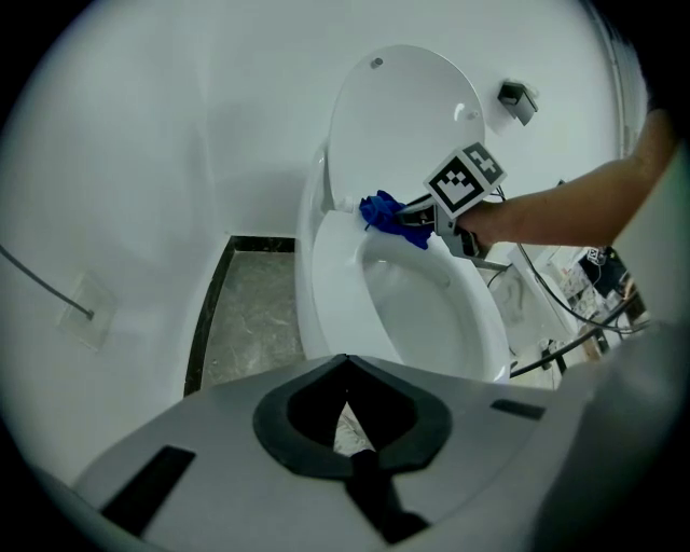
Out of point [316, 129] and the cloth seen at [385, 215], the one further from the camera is point [316, 129].
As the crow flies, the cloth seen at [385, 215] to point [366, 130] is 17.1 centimeters.
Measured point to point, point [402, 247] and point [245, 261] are 69.0 centimeters apart.
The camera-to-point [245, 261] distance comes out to 69.1 centimeters.
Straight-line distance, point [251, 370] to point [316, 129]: 80.4 centimeters.
